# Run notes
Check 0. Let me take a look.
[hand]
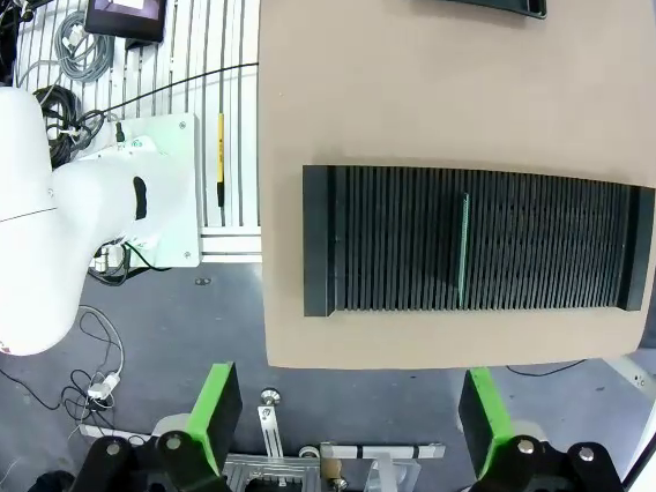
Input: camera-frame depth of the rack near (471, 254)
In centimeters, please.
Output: 49.2 centimeters
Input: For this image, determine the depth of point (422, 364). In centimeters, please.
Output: 54.1 centimeters
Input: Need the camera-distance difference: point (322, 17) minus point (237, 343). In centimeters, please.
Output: -103.0 centimeters
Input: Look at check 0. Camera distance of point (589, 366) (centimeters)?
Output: 148.8 centimeters
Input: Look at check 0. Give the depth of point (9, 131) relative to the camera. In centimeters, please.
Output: 25.3 centimeters
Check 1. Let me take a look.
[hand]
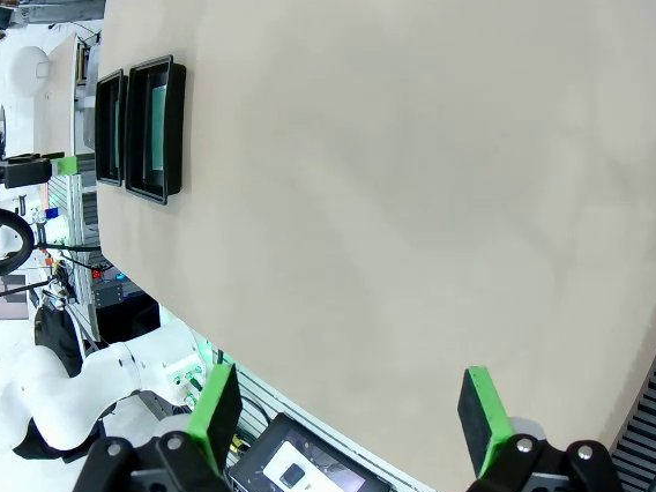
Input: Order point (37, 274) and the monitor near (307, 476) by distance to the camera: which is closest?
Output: the monitor near (307, 476)
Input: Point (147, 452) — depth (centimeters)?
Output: 9.0 centimeters
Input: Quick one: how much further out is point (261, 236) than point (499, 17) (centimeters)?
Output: 19.7 centimeters
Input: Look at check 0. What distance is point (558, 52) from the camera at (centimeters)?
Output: 45.7 centimeters
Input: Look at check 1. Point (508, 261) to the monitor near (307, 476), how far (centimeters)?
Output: 51.8 centimeters
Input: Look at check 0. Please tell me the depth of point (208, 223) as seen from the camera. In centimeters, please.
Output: 65.2 centimeters
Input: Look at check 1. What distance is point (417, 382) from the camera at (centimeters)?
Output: 31.7 centimeters
